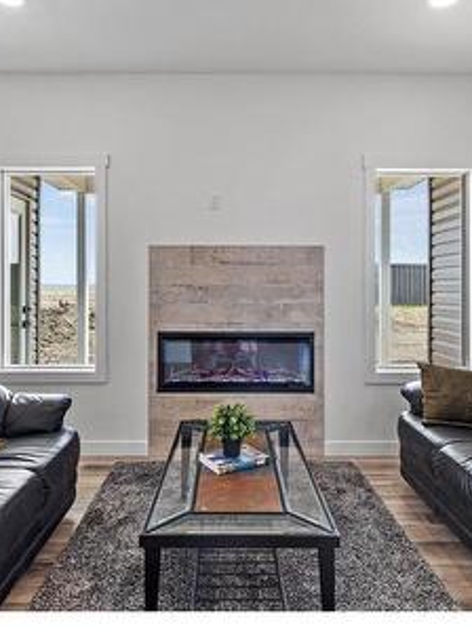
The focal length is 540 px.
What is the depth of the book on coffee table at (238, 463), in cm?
243.6
